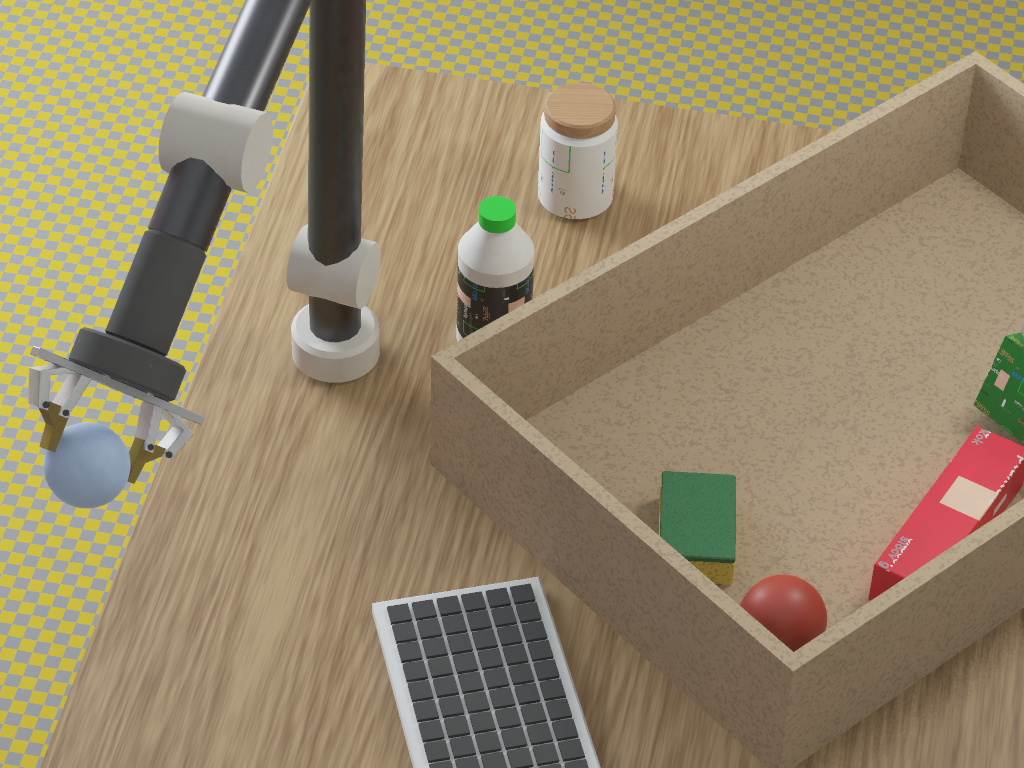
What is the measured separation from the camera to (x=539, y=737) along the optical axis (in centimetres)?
217.6

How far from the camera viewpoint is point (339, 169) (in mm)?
2316

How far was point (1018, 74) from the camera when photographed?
3794 mm

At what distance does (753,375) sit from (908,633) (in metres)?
0.350

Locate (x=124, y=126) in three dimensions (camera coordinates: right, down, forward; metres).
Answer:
(-0.473, -0.314, 3.681)

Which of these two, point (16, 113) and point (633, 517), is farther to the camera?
point (16, 113)

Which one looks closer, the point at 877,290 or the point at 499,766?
the point at 499,766

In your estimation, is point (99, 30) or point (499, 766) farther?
point (99, 30)

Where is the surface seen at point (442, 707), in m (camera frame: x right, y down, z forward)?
(-0.051, 0.235, 2.194)

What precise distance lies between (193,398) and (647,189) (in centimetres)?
46.0

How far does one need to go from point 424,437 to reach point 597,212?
301 millimetres

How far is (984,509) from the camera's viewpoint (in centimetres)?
230.9

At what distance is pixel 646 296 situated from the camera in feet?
7.994

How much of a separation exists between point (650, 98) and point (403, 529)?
150.1 cm

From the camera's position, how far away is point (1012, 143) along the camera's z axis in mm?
2583

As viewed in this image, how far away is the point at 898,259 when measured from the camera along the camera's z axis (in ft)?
8.430

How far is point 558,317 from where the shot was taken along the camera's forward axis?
2.369 metres
